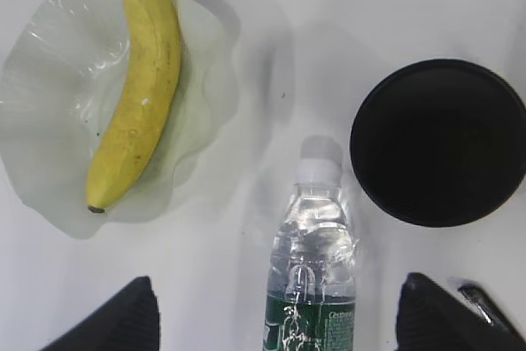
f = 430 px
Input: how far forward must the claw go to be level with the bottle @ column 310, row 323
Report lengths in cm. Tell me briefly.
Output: 11.3 cm in the pointing direction.
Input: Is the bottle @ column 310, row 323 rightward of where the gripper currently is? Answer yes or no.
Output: yes
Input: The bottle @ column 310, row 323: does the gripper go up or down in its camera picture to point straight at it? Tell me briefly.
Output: In the picture, down.
